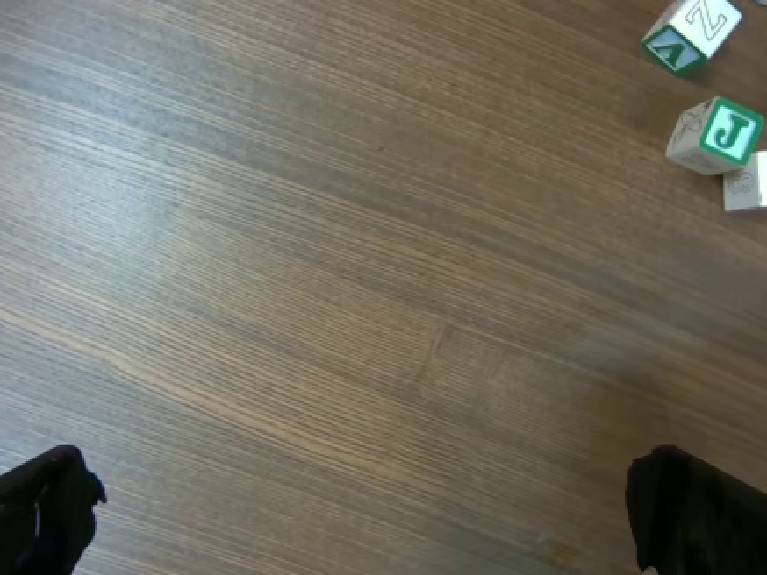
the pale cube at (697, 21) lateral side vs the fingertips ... Right
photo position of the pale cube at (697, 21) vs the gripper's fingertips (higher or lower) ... Higher
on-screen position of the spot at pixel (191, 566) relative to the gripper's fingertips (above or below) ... Below
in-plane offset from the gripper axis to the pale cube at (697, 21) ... 0.18 metres right / 0.06 metres up
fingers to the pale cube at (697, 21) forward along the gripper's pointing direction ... 0.26 metres
